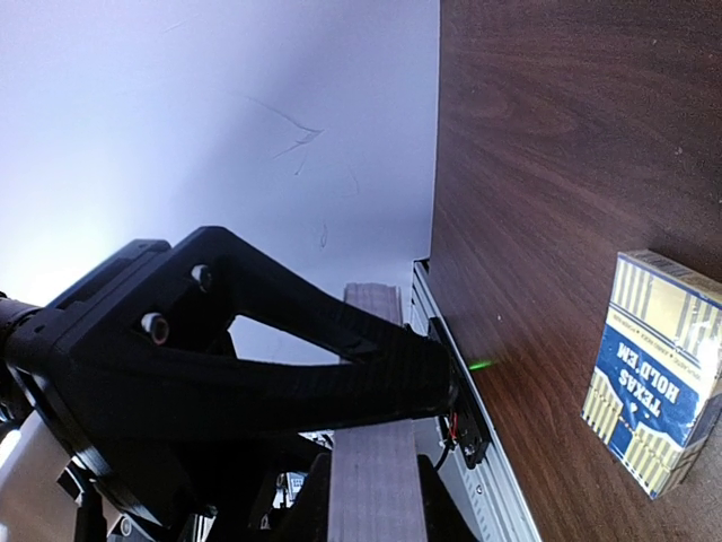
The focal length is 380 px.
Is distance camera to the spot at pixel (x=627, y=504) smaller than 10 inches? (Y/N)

Y

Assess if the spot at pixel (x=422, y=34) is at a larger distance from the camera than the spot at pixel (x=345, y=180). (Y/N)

N

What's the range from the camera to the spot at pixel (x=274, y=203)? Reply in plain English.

Its depth is about 20.2 inches.

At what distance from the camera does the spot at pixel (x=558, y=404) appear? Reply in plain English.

8.8 inches, roughly.

